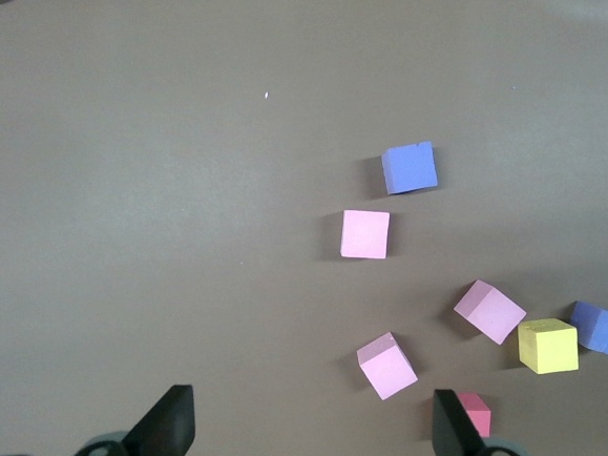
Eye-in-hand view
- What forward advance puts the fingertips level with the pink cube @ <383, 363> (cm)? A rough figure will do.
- Around 40cm forward.
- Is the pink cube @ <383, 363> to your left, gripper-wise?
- no
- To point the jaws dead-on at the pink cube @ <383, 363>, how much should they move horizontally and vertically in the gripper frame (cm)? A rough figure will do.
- It's 7cm right and 12cm down.
